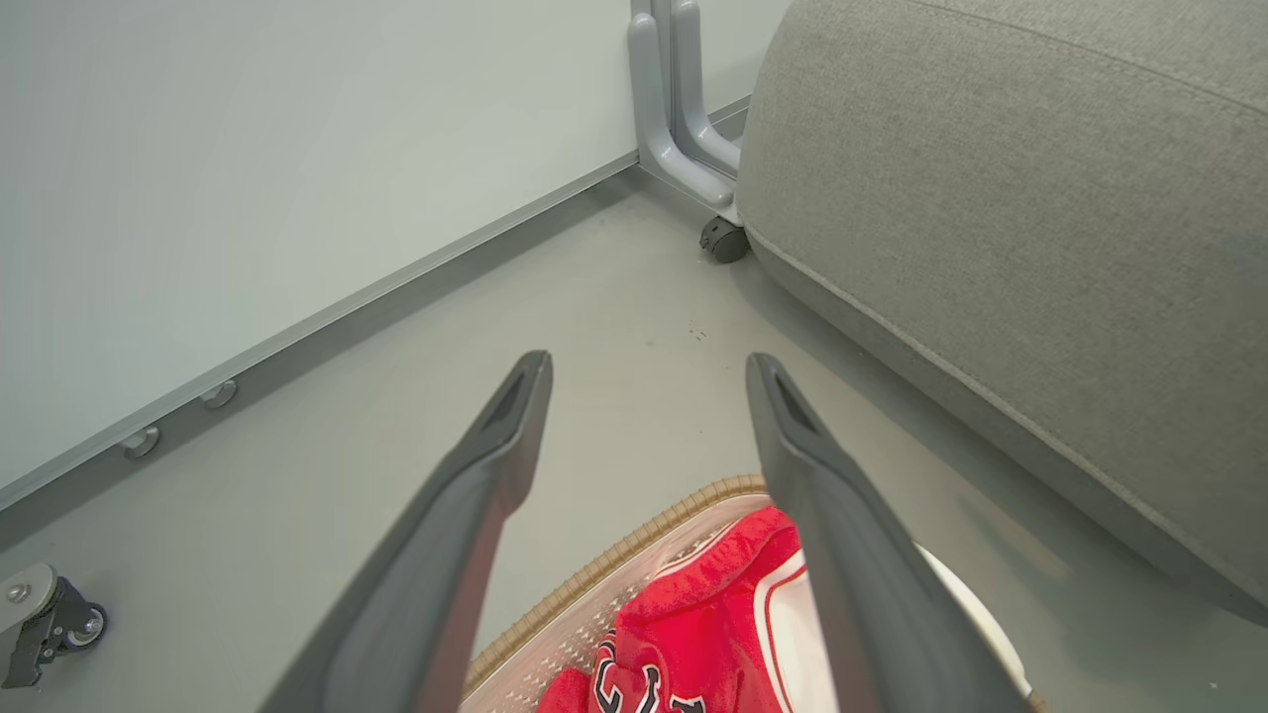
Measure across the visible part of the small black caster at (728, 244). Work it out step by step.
True span ≈ 6.1 cm
Opposite edges: (707, 223), (741, 257)
Span in pixels = √((741 − 707)² + (257 − 223)²) = 48 px
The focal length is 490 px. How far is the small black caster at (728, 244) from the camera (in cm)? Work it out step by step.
Distance = focal length × true span ÷ span in pixels = 490 × 6.1 ÷ 48 = 62.3 cm
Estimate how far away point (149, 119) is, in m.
0.331
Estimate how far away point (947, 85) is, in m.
0.281
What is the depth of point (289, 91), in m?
0.379
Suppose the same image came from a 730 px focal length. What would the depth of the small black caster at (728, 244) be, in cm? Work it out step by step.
Distance = focal length × true span ÷ span in pixels = 730 × 6.1 ÷ 48 = 92.8 cm
